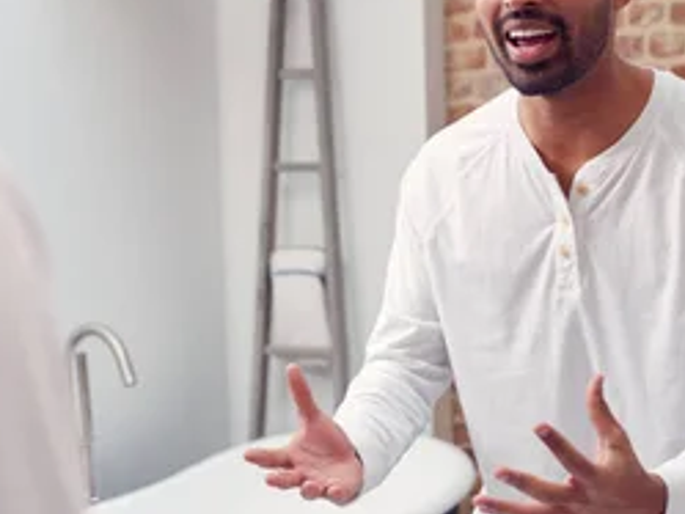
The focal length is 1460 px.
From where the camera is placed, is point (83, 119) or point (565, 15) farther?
point (83, 119)

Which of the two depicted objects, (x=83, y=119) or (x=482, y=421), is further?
(x=83, y=119)

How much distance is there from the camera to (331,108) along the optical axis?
4.11ft

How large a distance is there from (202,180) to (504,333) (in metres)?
0.32

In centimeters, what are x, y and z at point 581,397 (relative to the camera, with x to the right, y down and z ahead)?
(19, 11, 115)

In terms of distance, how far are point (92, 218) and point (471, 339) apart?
0.41 metres

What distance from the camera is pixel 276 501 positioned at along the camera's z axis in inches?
49.8

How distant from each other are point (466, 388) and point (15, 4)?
0.59 m

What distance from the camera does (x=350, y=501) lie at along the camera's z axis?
4.03 ft

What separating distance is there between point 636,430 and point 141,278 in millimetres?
485

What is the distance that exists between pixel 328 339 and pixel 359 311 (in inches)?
1.4

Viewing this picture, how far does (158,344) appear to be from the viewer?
135 centimetres

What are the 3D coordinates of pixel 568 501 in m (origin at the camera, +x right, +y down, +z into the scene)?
(0.17, 0.19, 1.14)

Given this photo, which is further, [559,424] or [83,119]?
[83,119]

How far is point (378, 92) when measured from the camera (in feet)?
4.04

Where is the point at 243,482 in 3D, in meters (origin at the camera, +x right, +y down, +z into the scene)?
(-0.09, 0.20, 1.29)

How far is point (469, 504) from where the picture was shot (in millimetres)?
1184

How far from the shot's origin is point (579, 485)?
1.14 metres

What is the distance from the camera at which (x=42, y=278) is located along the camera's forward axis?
0.53m

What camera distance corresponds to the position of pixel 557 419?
1160 mm

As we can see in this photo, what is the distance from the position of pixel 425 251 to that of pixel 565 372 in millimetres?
159
